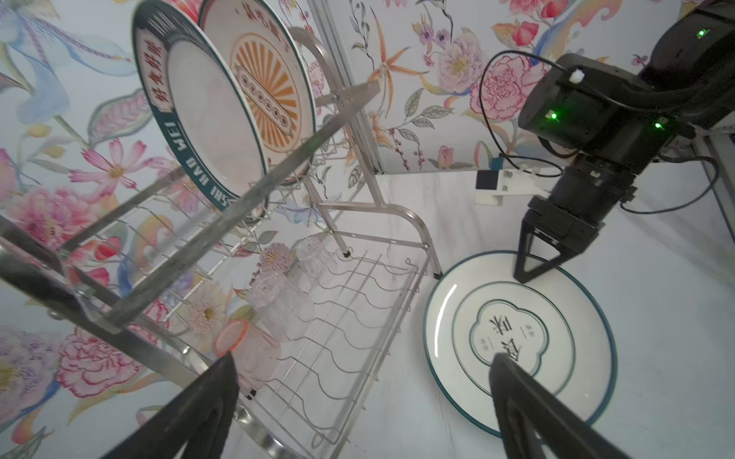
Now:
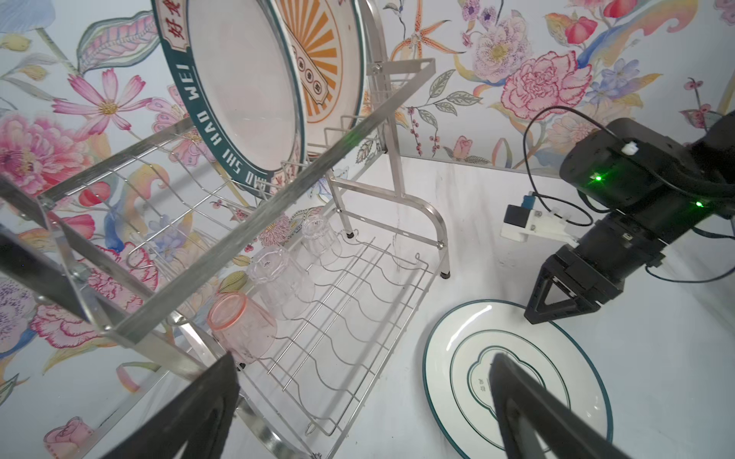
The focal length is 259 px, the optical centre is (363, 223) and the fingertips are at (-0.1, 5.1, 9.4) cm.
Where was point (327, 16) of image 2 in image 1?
[280, 62]
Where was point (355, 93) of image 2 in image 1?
[310, 118]
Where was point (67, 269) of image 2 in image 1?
[74, 289]
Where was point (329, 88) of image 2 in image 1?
[292, 120]
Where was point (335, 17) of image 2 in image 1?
[286, 61]
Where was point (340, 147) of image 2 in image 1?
[293, 163]
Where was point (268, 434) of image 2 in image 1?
[270, 442]
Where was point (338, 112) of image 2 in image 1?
[301, 137]
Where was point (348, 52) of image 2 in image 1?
[300, 87]
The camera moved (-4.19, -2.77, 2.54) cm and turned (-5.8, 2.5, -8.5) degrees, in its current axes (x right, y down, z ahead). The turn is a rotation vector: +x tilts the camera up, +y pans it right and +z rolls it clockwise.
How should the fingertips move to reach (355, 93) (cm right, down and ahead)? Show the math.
Same point in image 1: (310, 118)
Lens distortion: small
Without the rotation = (310, 118) rotated by (5.8, -2.5, 8.5) degrees = (314, 77)
Parallax in x = 314 − 355 = -41 px
Pixels from centre = 314 − 363 = -49 px
Depth = (focal length × move right − pixels from centre × move ahead) / parallax = (259 × (-4.19) − (-49) × 2.54) / (-41) = (-1085.21 − (-124.46)) / (-41) = -960.75 / (-41) = 23.4 cm
Right of the camera ≈ -0.8 cm
Down from the camera ≈ -11.0 cm
Offset = (right, down, depth) − fingertips = (-0.8, -11.0, 23.4) − (-0.1, 5.1, 9.4) = (-0.7, -16.1, 14.0) cm
If I closed now, would that point be between the fingertips? no
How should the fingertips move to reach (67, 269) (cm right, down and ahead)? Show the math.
Same point in image 1: (74, 289)
Lens distortion: small
Without the rotation = (74, 289) rotated by (5.8, -2.5, 8.5) degrees = (46, 219)
Parallax in y = 219 − 269 = -50 px
Pixels from centre = 219 − 223 = -4 px
Depth = (focal length × move down − pixels from centre × move ahead) / parallax = (259 × (-2.77) − (-4) × 2.54) / (-50) = (-717.43 − (-10.16)) / (-50) = -707.27 / (-50) = 14.1 cm
Right of the camera = (x − centre x) × depth / focal length = (67 − 363) × 14.1 / 259 = -16.1 cm
Down from the camera = (y − centre y) × depth / focal length = (269 − 223) × 14.1 / 259 = 2.5 cm
Offset = (right, down, depth) − fingertips = (-16.1, 2.5, 14.1) − (-0.1, 5.1, 9.4) = (-16.0, -2.6, 4.7) cm
If I closed now, would that point be between the fingertips? no
